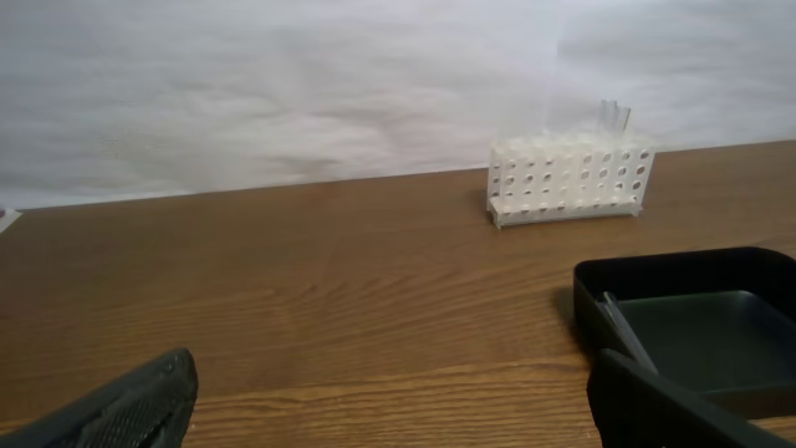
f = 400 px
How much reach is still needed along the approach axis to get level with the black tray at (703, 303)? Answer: 0.229 m
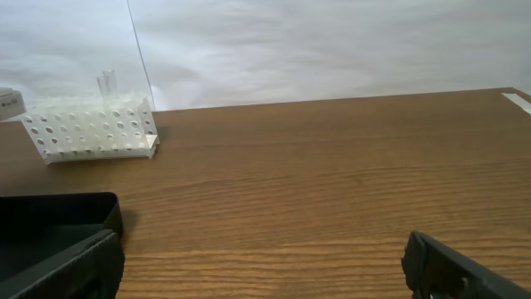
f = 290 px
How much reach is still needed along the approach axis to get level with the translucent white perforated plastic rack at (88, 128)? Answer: 0.335 m
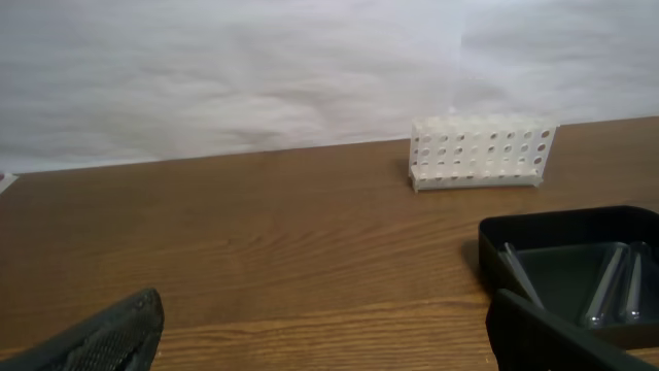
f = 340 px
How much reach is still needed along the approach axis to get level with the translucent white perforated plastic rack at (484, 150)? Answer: 0.379 m
